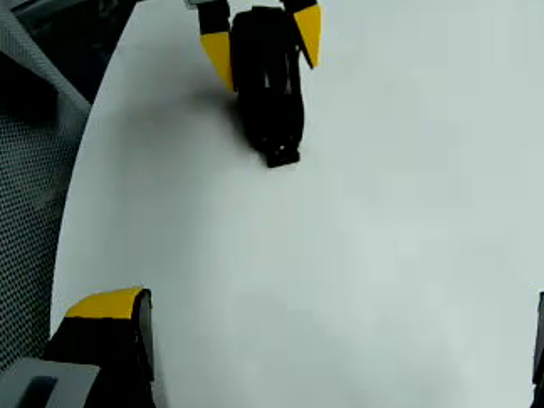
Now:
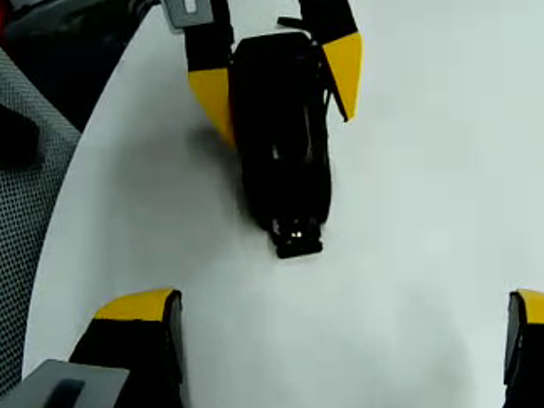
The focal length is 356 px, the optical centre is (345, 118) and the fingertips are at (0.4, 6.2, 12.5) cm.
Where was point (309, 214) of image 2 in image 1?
[289, 134]
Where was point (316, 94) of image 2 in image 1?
[292, 47]
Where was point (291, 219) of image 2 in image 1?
[275, 137]
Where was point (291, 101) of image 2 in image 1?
[277, 48]
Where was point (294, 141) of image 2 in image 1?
[279, 75]
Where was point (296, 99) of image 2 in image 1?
[280, 47]
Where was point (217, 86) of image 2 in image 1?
[221, 43]
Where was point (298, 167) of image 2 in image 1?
[280, 96]
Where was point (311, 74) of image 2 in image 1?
[289, 34]
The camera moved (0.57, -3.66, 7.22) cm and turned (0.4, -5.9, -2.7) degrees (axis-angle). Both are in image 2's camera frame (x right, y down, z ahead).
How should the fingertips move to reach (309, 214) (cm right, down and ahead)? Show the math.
Match in image 1: (289, 134)
Lens distortion: small
Corrected for the turn = (289, 134) rotated by (-0.4, 5.9, 2.7) degrees = (325, 135)
Shift in y = 135 - 214 = -79 px
Pixels from centre = 135 - 118 = 17 px
Depth = (focal length × move down - pixels from centre × move ahead) / shift = (356 × (-3.66) - 17 × 7.22) / (-79) = (-1302.96 - 122.74) / (-79) = -1425.7 / (-79) = 18.0 cm
Right of the camera ≈ -1.9 cm
Down from the camera ≈ 5.0 cm
From the fingertips = (right, down, depth) - fingertips = (-1.9, 5.0, 18.0) - (0.4, 6.2, 12.5) = (-2.3, -1.2, 5.5) cm
Is that point where the fingertips would close? no
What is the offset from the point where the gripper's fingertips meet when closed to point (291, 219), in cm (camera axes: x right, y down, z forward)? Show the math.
Match in image 1: (275, 137)
Lens distortion: small
Corrected for the turn = (275, 137) rotated by (-0.4, 5.9, 2.7) degrees = (312, 137)
Shift in y = 137 - 219 = -82 px
Pixels from centre = 137 - 118 = 19 px
Depth = (focal length × move down - pixels from centre × move ahead) / shift = (356 × (-3.66) - 19 × 7.22) / (-82) = (-1302.96 - 137.18) / (-82) = -1440.14 / (-82) = 17.6 cm
Right of the camera ≈ -2.8 cm
Down from the camera ≈ 5.2 cm
From the fingertips = (right, down, depth) - fingertips = (-2.8, 5.2, 17.6) - (0.4, 6.2, 12.5) = (-3.2, -1.0, 5.1) cm
Is that point where the fingertips would close? no
